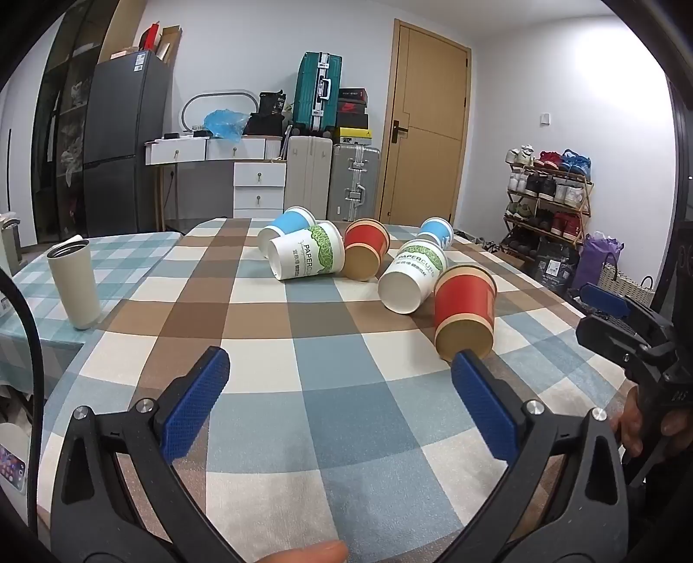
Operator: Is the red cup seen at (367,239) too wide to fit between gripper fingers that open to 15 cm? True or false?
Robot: false
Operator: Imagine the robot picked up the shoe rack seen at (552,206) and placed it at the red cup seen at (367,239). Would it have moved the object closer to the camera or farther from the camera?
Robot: closer
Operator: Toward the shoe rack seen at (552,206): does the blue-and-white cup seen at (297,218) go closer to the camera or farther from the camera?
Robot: farther
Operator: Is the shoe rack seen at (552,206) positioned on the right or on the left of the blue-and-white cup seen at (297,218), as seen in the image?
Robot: right
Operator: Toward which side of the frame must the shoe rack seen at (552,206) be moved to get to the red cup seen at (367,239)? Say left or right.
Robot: left
